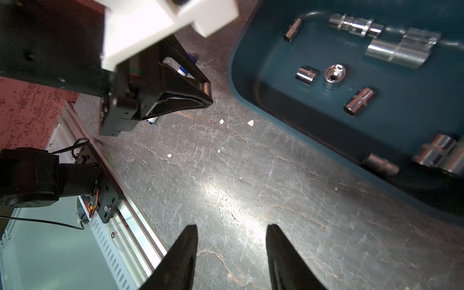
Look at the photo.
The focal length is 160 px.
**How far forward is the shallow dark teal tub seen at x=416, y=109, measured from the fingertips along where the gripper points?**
About 97 mm.

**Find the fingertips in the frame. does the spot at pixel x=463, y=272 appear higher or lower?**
Lower.

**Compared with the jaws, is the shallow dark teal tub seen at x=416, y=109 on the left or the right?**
Right.

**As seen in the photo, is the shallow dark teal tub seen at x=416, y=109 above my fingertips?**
Yes.

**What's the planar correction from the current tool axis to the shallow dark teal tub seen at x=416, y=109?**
Right 186 mm; up 43 mm.

